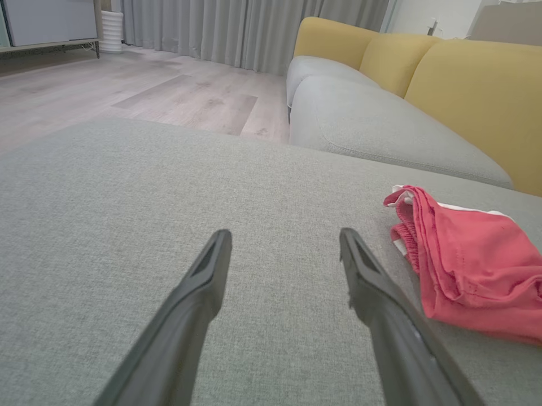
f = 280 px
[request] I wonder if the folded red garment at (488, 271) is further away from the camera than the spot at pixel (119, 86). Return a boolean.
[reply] False
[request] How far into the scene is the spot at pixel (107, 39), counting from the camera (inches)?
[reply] Approximately 107.5in.
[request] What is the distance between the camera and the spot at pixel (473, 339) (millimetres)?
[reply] Around 197mm.
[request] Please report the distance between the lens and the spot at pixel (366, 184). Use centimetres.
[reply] The camera is 36.8cm from the spot at pixel (366, 184).
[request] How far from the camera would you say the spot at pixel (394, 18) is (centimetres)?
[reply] 280.0cm from the camera.
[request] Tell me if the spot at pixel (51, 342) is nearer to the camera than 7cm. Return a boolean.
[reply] False
